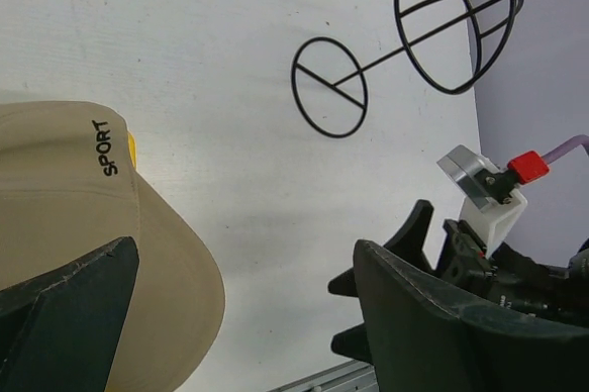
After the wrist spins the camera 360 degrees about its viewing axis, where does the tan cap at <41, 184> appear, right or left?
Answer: left
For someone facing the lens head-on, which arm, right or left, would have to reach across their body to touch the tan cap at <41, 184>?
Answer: left
